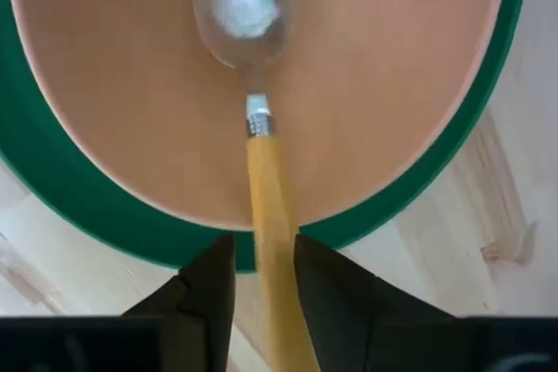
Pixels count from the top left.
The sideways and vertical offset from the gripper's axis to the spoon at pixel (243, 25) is 6 mm left and 78 mm up.
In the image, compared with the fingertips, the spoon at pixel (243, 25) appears higher.
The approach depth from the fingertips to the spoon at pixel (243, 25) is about 104 mm.
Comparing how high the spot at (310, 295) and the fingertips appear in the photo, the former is lower.
